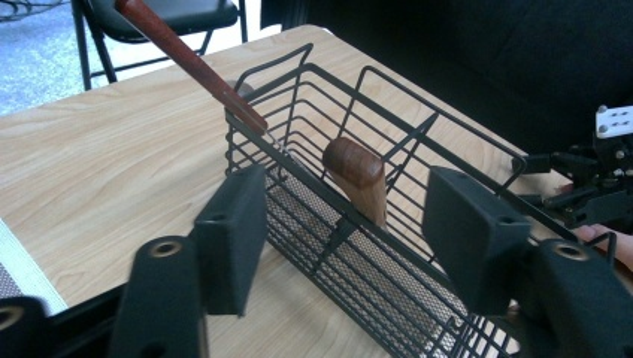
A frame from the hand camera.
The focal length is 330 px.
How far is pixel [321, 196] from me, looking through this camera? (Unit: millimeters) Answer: Somewhere near 168 millimeters.
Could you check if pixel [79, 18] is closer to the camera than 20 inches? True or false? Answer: False
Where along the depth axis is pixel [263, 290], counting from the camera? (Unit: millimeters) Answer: 251 millimeters.
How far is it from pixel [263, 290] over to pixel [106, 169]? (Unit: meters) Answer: Approximately 0.180 meters.
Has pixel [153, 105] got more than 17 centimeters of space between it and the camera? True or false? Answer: True
